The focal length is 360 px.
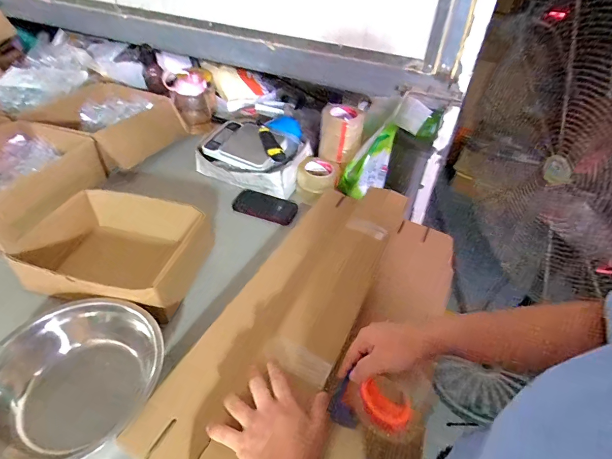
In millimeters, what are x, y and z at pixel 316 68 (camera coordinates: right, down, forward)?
(28, -435, 946)

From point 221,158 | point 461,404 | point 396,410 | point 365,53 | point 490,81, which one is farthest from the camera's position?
point 221,158

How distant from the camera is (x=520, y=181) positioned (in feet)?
2.869

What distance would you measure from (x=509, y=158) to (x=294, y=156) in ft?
1.788

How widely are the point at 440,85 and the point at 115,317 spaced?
83.9 cm

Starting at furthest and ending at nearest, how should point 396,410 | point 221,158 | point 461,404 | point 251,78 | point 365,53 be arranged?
point 251,78
point 221,158
point 365,53
point 396,410
point 461,404

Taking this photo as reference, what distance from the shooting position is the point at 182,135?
4.143ft

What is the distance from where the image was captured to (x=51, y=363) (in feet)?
1.840

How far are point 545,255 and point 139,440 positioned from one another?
40.24 inches

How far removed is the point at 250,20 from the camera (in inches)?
49.82

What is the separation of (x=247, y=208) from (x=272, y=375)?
0.511 m

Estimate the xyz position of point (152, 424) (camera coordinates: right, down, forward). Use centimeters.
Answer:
(-21.0, 26.6, 50.4)

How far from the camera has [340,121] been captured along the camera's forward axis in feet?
3.024

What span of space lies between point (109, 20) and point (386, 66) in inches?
41.96

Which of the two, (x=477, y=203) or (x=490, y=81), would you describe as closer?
(x=490, y=81)

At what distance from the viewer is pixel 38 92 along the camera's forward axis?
1.151 meters

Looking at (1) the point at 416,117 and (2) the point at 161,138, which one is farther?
(2) the point at 161,138

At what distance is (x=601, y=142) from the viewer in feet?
2.455

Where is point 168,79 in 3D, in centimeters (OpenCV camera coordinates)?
(-45.1, -49.3, 115.3)

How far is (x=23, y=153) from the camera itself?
0.946 metres

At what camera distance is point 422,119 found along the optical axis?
883 mm

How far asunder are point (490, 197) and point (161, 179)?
93.3 cm

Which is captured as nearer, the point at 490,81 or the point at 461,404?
the point at 461,404
